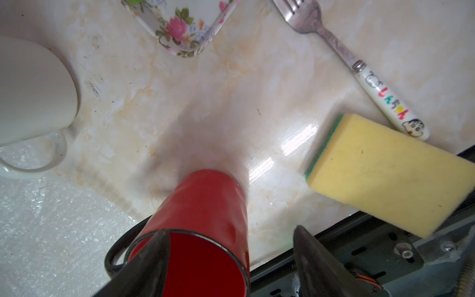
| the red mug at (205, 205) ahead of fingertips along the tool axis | 3.4 cm |
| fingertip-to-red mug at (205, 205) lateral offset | Left 2.2 cm |
